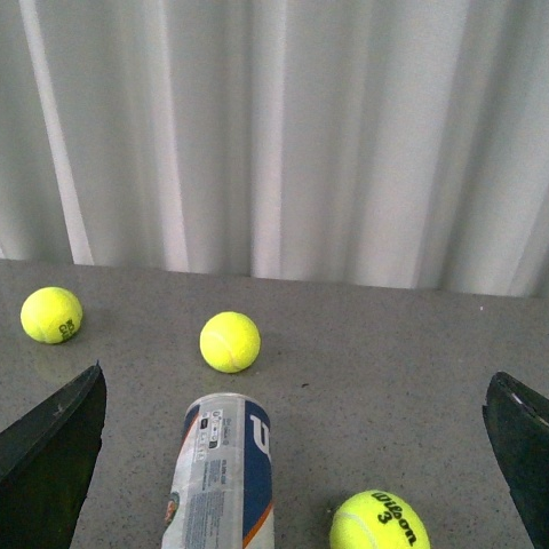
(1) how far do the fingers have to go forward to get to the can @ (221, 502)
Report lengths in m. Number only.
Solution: 0.117
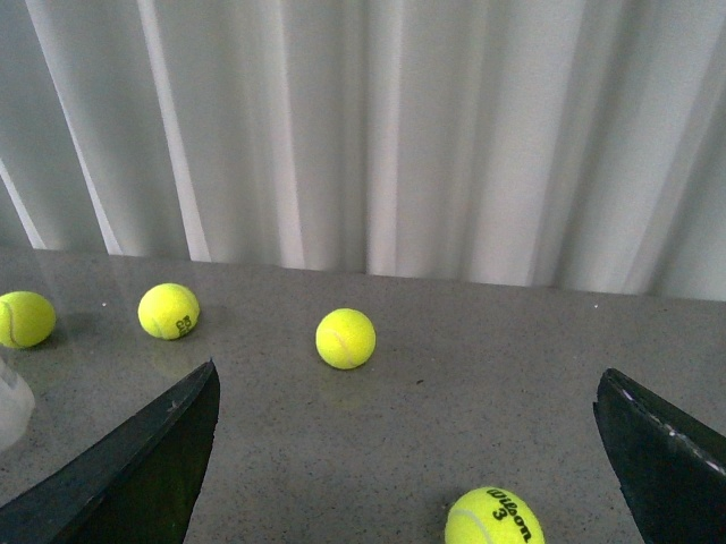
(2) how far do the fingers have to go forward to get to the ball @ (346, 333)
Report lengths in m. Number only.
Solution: 0.326
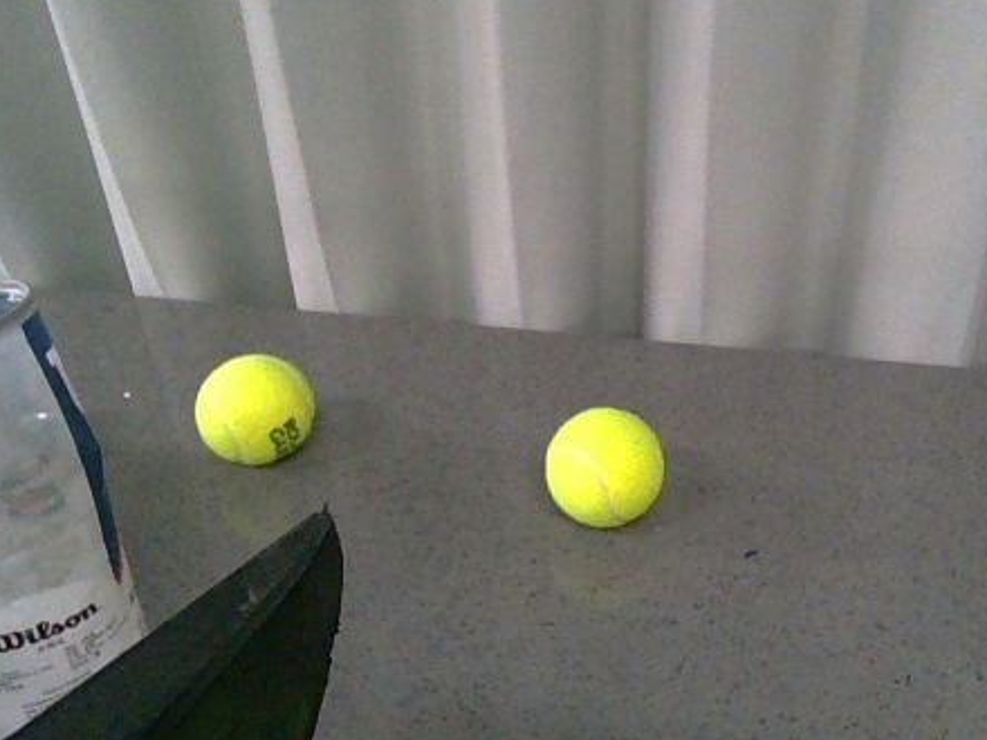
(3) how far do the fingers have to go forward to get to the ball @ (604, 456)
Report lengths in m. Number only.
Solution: 0.326
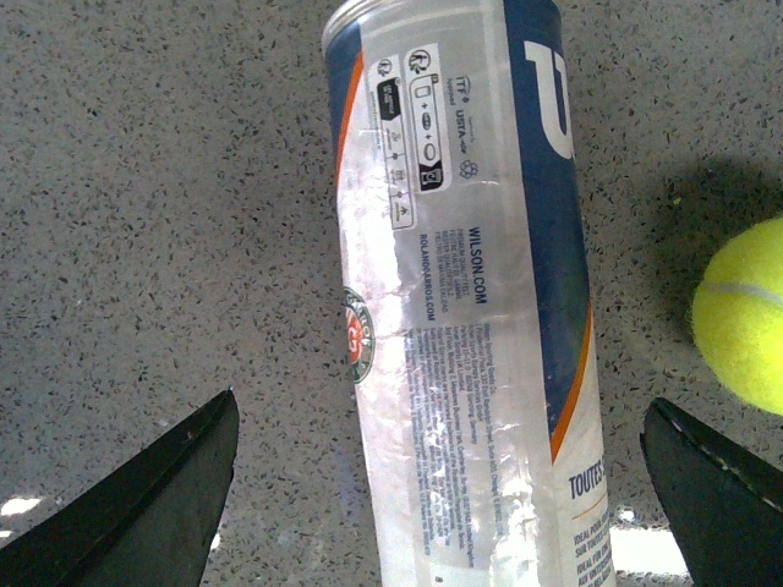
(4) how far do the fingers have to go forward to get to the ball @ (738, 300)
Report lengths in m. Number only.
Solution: 0.054
